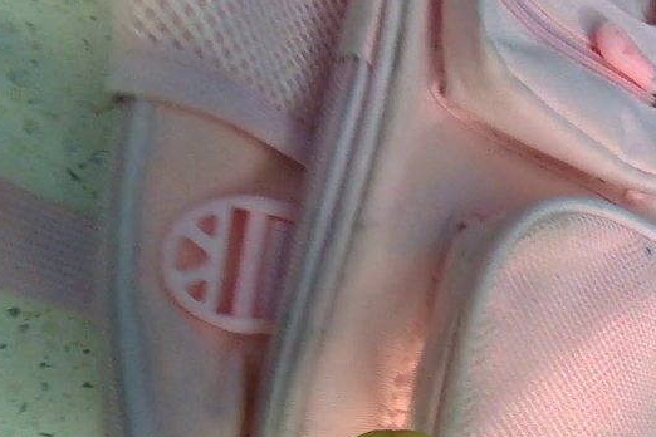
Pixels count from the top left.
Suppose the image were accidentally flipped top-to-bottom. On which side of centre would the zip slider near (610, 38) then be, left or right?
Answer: Right.
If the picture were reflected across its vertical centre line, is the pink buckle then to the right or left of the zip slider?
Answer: Right.
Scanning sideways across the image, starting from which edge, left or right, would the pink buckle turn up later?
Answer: Right.
